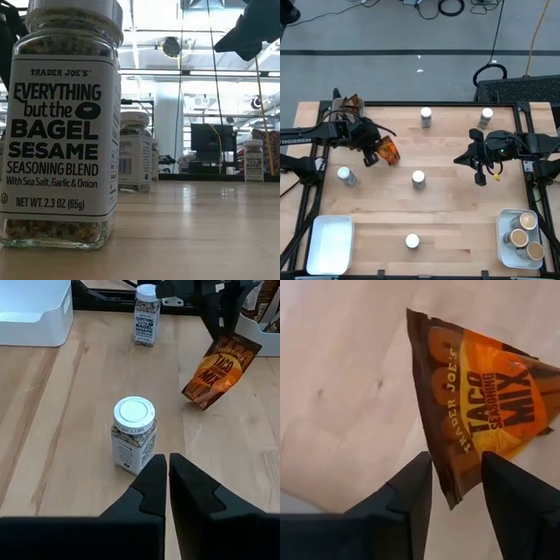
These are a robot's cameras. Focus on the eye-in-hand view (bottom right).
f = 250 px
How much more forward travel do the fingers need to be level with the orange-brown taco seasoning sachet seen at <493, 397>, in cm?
1.3 centimeters.

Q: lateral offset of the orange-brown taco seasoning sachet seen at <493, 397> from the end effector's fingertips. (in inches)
Maybe 0.7 inches right.

